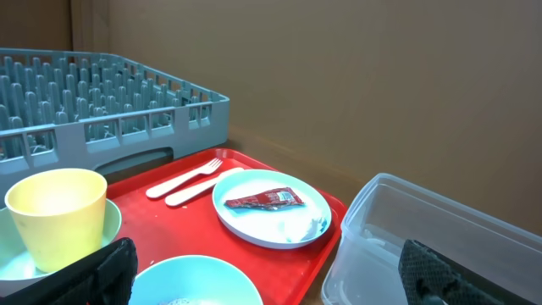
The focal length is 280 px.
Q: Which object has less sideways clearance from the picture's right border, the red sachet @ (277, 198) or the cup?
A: the red sachet
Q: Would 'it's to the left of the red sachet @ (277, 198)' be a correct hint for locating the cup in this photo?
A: yes
